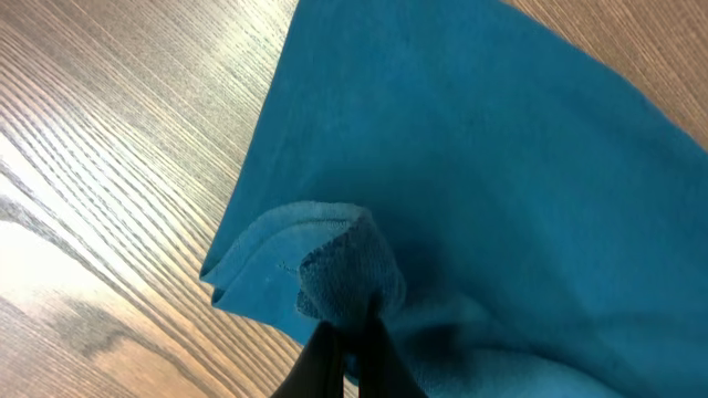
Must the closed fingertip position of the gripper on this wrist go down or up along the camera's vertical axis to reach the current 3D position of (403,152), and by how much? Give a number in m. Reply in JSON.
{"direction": "up", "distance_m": 0.068}

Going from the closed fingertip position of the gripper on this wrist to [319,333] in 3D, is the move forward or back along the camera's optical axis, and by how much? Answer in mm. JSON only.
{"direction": "back", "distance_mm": 18}

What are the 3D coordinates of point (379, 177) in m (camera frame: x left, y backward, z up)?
(-0.019, -0.261, 0.016)

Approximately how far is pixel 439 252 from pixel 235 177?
6.30 inches

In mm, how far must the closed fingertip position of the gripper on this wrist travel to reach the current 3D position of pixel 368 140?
178

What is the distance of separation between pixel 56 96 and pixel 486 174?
0.30m

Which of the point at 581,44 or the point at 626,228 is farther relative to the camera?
the point at 626,228

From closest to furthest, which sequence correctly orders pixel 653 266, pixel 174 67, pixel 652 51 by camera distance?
pixel 174 67, pixel 652 51, pixel 653 266

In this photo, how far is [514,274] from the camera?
27.8 cm

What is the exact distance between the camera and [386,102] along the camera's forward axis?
251 millimetres

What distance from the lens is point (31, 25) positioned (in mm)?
227

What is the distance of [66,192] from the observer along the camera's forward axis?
24.8cm

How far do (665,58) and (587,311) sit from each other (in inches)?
7.85

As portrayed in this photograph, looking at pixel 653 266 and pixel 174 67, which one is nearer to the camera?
pixel 174 67

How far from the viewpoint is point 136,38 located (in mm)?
232

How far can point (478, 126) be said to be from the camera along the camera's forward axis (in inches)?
10.14

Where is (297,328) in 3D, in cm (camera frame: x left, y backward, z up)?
(4.4, -27.6, -10.0)

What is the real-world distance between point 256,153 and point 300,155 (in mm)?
31

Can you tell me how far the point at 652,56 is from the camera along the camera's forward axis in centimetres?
26.0

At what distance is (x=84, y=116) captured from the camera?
239 mm

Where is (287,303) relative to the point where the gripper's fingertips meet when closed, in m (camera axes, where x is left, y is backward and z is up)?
(0.049, -0.169, -0.043)

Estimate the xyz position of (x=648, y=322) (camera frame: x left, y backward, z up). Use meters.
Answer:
(-0.242, -0.292, -0.101)

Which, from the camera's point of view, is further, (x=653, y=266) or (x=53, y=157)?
(x=653, y=266)

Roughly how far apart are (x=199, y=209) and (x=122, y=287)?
0.280 ft

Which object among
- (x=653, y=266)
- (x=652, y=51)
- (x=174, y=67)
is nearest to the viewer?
(x=174, y=67)

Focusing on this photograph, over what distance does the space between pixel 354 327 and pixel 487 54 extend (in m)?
0.23

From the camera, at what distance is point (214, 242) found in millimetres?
261
